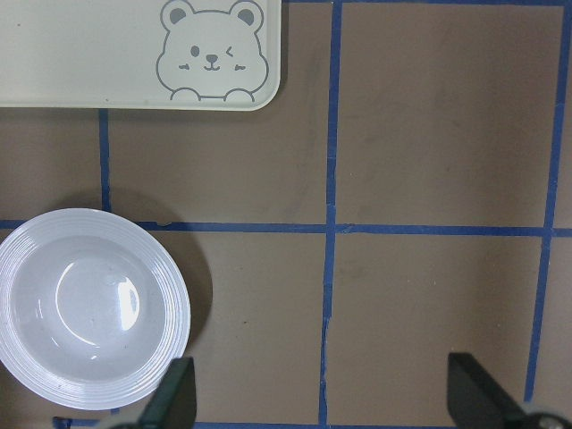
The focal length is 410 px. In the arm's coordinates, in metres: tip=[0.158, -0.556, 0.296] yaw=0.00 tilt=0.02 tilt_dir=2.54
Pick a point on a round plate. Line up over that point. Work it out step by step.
Round plate: pixel (96, 308)
Going straight down, the gripper lands at: (304, 245)
Gap right in the picture ≈ -0.235 m
Gap up in the picture ≈ -0.068 m
Picture right, in the arm's axes = (cos(yaw), sin(yaw)) = (cos(0.00), sin(0.00)) = (1.000, 0.000)
Picture up, in the arm's axes = (-sin(yaw), cos(yaw)) = (0.000, 1.000)
Move = gap right × picture right + gap up × picture up = -0.235 × (1.000, 0.000) + (-0.068) × (0.000, 1.000) = (-0.235, -0.068) m
New position = tip + move = (0.158, -0.556) + (-0.235, -0.068) = (-0.077, -0.624) m
Length of the move = √((-0.235)² + (-0.068)²) = 0.245 m
Lined up to begin with (within 0.02 m)? 0.245 ≥ 0.02, so no
